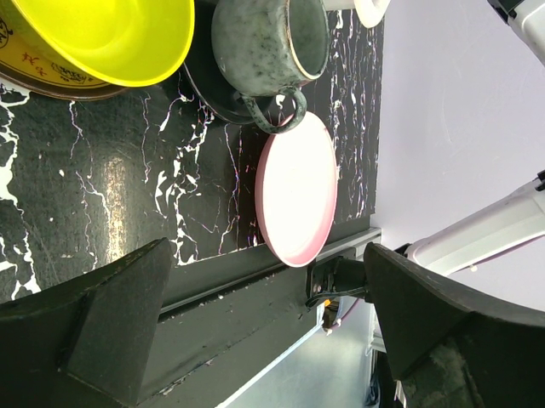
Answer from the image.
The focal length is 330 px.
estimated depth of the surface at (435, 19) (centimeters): 73.7
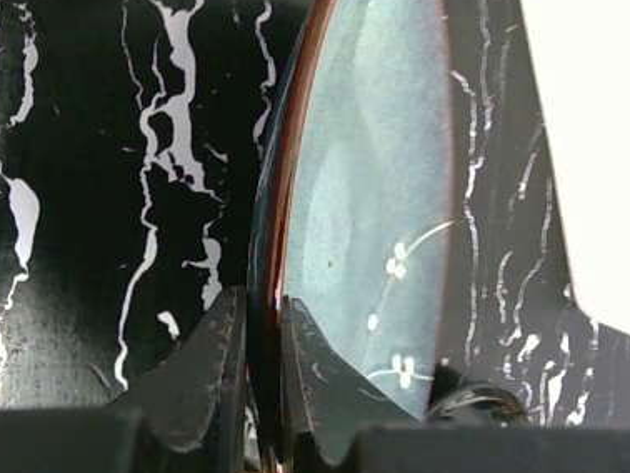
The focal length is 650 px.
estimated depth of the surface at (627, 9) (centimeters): 29.7
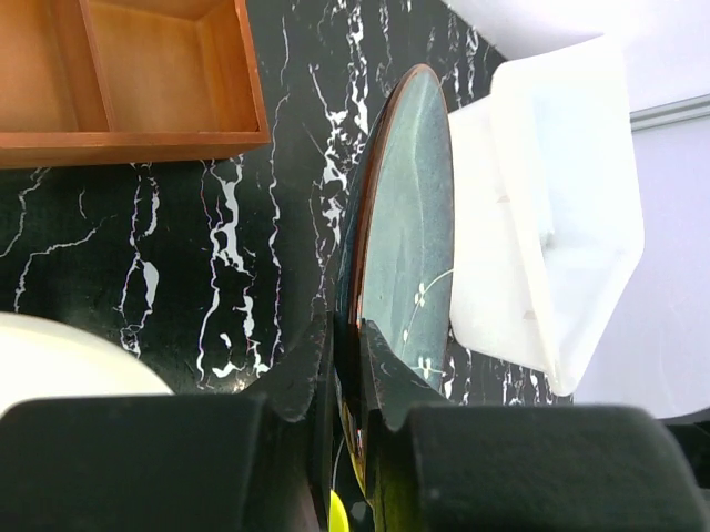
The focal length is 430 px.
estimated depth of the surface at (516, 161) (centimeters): 33.5
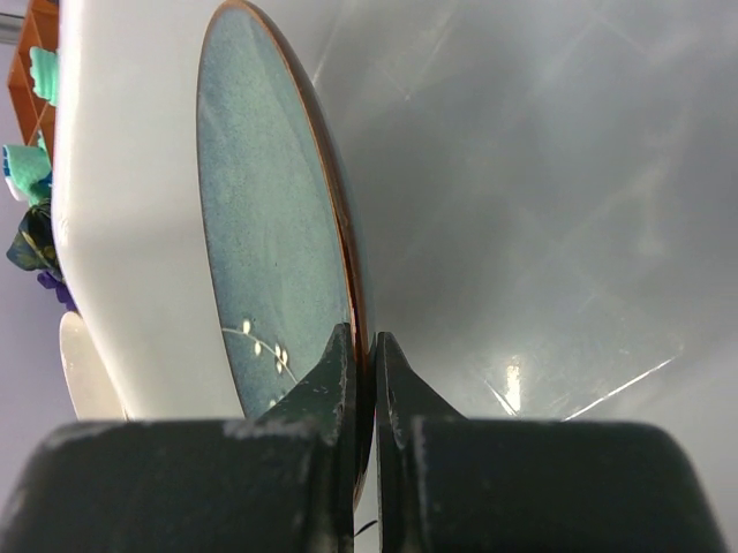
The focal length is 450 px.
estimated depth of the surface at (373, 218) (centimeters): 26.7
